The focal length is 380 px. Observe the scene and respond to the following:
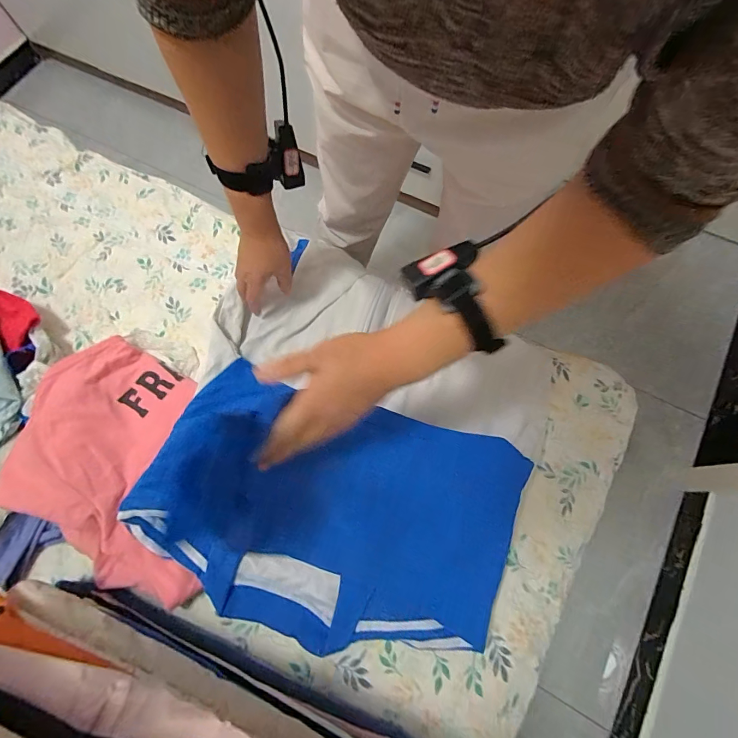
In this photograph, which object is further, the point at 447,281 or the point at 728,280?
the point at 728,280

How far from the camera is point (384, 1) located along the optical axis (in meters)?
0.222

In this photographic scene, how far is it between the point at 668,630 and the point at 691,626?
5.5cm

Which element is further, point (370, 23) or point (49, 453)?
point (49, 453)

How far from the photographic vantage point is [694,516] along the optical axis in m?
0.937

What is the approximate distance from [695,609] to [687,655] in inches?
3.63

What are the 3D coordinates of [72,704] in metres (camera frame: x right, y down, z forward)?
(-0.239, 0.271, 0.307)

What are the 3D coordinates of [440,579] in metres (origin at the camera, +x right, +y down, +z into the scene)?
(0.089, 0.263, 0.476)

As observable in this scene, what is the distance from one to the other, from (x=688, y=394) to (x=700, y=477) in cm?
26.1

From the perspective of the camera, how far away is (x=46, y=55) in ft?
5.187

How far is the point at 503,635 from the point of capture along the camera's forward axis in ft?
1.583

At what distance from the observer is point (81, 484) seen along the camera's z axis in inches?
20.06

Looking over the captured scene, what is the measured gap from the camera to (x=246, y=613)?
0.483 metres

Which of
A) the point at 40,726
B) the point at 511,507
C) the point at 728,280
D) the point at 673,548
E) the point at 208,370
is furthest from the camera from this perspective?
the point at 728,280

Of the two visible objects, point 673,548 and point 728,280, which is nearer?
point 673,548

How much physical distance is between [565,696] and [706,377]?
3.120 feet

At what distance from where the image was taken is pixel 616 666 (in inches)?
34.65

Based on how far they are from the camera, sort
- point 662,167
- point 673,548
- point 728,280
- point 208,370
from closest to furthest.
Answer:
point 662,167 → point 208,370 → point 673,548 → point 728,280

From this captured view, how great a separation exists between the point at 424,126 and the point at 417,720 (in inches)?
28.70

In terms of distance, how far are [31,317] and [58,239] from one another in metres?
0.200

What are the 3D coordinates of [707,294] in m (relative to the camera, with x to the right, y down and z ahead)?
(1.085, -0.239, 1.221)

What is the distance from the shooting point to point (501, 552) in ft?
1.539

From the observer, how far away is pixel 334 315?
0.623 m
